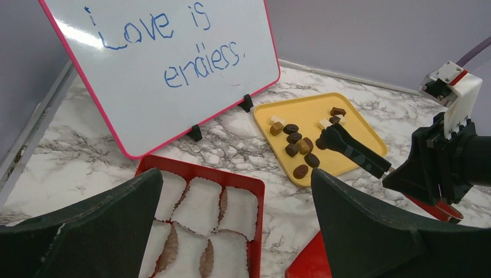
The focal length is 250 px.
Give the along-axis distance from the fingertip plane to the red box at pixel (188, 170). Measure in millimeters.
I'd say 148 millimeters.

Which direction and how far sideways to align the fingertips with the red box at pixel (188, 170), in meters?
That's 0.089 meters to the left.

